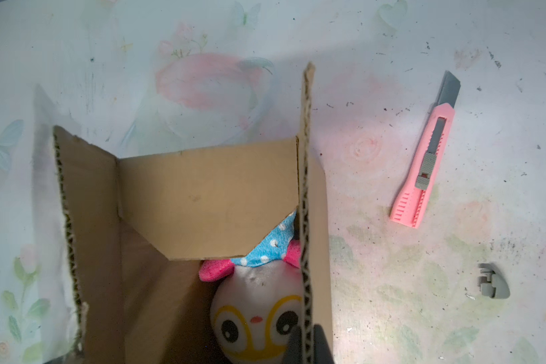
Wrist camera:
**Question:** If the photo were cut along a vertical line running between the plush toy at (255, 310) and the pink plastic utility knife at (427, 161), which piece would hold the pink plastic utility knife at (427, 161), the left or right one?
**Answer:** Right

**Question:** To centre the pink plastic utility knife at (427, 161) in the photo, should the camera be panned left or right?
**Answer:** Right

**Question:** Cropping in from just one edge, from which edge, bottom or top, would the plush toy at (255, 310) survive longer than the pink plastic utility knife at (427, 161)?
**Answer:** Top

